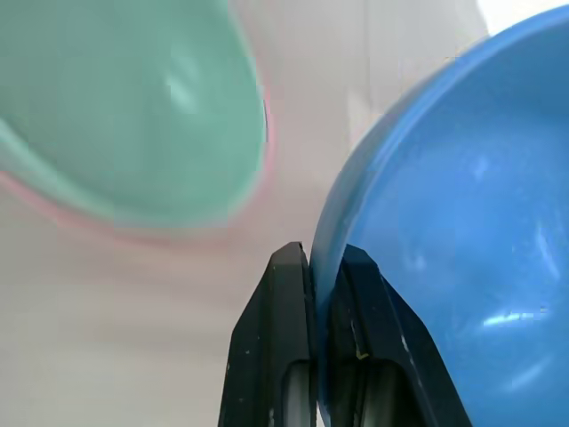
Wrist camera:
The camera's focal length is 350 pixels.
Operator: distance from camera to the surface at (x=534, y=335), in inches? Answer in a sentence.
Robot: From the viewpoint of this photo, the surface at (x=534, y=335) is 5.3 in away.
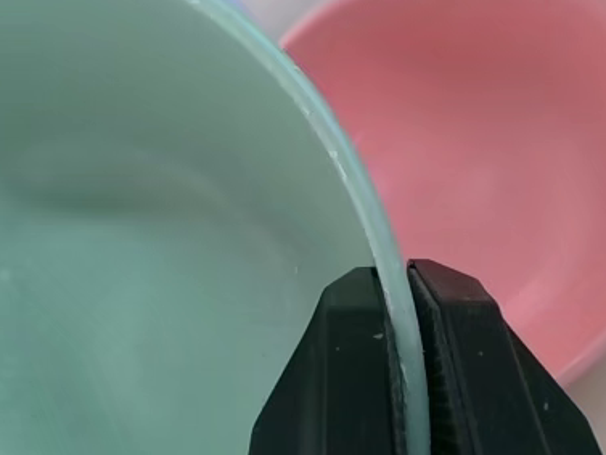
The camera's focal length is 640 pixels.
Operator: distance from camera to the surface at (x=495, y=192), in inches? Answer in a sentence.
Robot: From the viewpoint of this photo, the surface at (x=495, y=192) is 8.4 in away.
